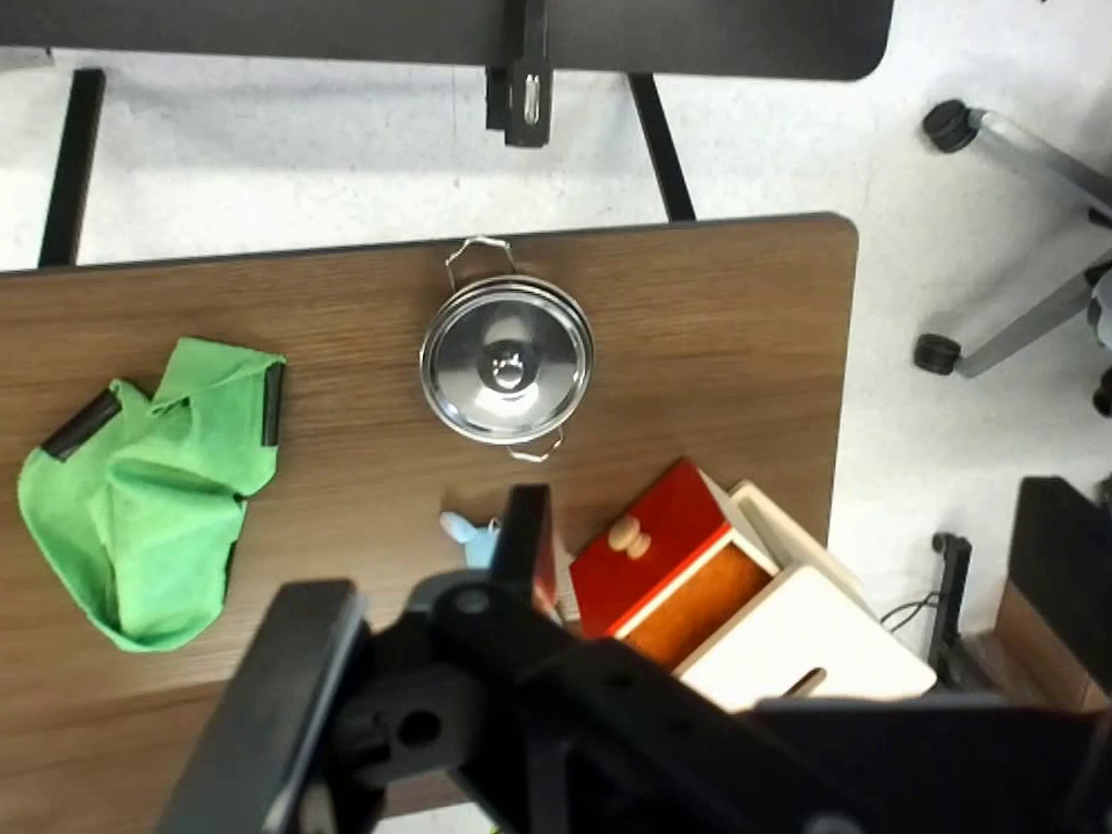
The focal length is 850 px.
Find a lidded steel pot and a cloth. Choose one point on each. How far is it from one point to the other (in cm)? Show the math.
Lidded steel pot: pixel (507, 363), depth ≈ 47.1 cm
Cloth: pixel (175, 499), depth ≈ 44.5 cm
Offset across the image ≈ 18.5 cm
Depth offset = 47.1 - 44.5 = 2.6 cm
Distance = √(offset across the image² + depth offset²) = √(18.5² + 2.6²) = 18.7 cm
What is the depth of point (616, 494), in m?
0.558
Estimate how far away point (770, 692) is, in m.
0.516
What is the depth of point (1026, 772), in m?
0.087
